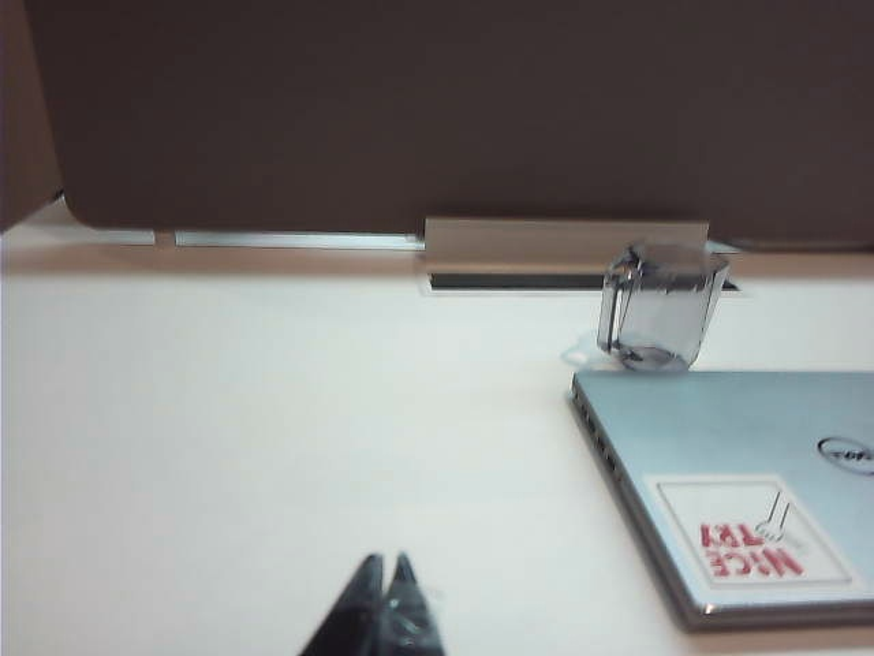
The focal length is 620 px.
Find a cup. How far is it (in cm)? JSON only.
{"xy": [661, 308], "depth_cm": 51.5}
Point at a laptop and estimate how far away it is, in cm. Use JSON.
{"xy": [744, 480], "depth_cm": 39.3}
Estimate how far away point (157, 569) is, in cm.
33.1
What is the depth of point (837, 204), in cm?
86.2
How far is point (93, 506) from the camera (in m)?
0.369
